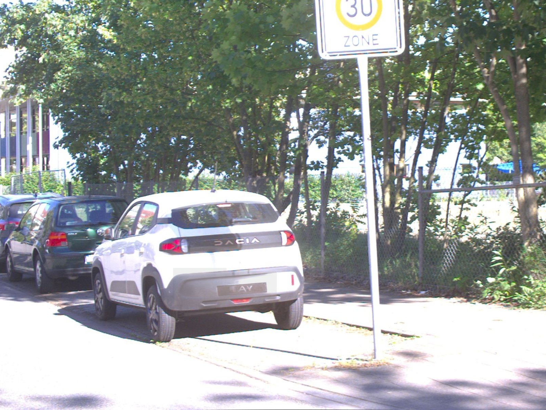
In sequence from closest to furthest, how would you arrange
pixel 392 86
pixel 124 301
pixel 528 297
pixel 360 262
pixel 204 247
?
pixel 204 247 → pixel 528 297 → pixel 124 301 → pixel 392 86 → pixel 360 262

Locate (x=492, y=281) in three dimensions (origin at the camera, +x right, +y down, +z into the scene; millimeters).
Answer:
(2530, 872, 13412)

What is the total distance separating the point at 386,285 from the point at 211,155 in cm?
1354

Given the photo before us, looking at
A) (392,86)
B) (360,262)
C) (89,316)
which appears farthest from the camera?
(360,262)

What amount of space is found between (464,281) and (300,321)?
2485 mm

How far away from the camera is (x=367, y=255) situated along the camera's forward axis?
60.1ft

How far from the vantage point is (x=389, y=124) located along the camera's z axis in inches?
765

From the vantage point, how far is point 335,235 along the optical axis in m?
20.3

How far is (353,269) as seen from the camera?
17.3 meters

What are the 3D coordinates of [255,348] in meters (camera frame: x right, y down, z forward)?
(-0.17, 1.33, 10.95)

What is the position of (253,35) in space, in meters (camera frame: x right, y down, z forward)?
(-0.27, -2.36, 16.45)

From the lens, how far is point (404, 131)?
18959 mm

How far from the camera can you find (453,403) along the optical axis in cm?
797

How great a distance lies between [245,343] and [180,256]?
1.11 metres

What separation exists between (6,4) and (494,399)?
80.3 feet

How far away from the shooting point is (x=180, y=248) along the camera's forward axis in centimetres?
1149

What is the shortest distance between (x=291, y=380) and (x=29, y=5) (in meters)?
22.2

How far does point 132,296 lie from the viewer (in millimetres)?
12999

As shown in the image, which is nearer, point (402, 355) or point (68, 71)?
point (402, 355)

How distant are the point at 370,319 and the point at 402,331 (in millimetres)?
1222

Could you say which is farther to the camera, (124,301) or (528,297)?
(124,301)

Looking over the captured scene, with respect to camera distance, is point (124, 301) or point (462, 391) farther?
point (124, 301)

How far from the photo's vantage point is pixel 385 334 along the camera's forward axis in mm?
11369
